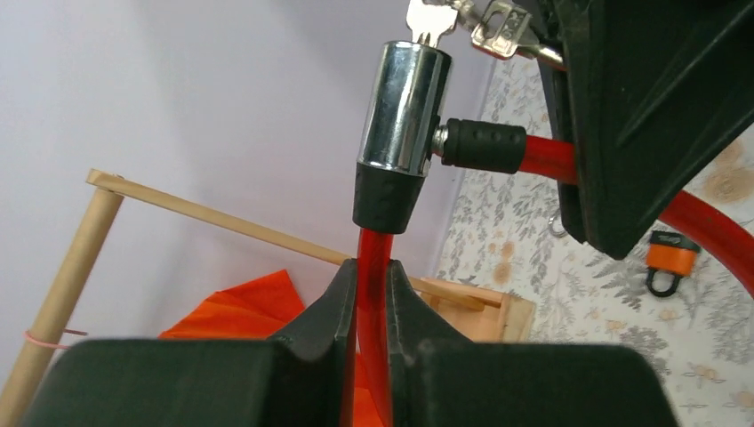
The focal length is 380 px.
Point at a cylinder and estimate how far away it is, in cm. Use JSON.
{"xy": [401, 124], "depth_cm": 11.7}
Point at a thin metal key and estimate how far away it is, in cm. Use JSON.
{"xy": [430, 18], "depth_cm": 11.9}
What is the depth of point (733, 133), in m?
0.11
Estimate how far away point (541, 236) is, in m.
0.60
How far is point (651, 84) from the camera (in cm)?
11.3
